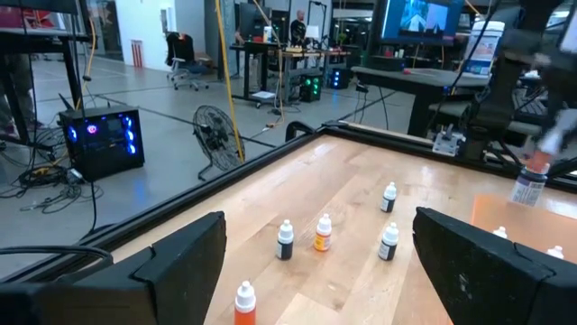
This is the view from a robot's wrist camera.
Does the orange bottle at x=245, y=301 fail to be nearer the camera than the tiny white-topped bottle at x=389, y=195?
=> No
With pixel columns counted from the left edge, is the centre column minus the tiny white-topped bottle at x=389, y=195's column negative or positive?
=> Negative
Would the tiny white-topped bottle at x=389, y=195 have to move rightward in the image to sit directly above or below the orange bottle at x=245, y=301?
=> No
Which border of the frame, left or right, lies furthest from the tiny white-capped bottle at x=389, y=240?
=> Left
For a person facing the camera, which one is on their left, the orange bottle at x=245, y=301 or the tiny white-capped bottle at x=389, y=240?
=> The tiny white-capped bottle
